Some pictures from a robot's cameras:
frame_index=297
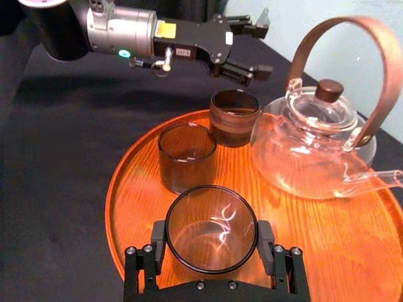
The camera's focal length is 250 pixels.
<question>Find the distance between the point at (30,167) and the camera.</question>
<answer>32.3 cm</answer>
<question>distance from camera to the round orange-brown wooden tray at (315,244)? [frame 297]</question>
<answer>25.6 cm</answer>
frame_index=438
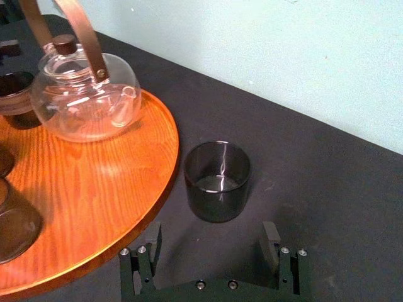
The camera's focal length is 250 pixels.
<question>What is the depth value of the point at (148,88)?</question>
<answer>44.0 cm</answer>
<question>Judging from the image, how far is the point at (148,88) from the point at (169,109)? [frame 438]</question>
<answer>7.7 cm</answer>
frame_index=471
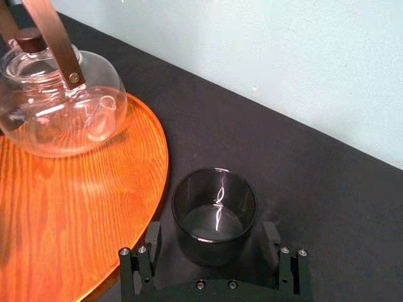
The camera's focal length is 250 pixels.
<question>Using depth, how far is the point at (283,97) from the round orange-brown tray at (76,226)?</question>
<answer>29.1 cm</answer>
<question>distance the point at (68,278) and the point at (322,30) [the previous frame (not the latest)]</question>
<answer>37.5 cm</answer>
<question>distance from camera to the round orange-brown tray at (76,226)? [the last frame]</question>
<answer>23.5 cm</answer>
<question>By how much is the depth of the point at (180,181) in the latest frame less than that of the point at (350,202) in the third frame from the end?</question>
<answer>9.2 cm</answer>
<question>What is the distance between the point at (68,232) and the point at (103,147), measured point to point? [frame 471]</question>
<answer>11.1 cm</answer>
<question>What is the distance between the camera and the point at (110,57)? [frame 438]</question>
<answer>35.1 cm</answer>
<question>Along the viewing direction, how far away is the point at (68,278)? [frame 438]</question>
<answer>21.8 cm</answer>
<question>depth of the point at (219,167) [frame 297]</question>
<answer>33.3 cm</answer>
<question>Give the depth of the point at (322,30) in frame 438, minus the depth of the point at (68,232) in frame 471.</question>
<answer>6.1 cm</answer>
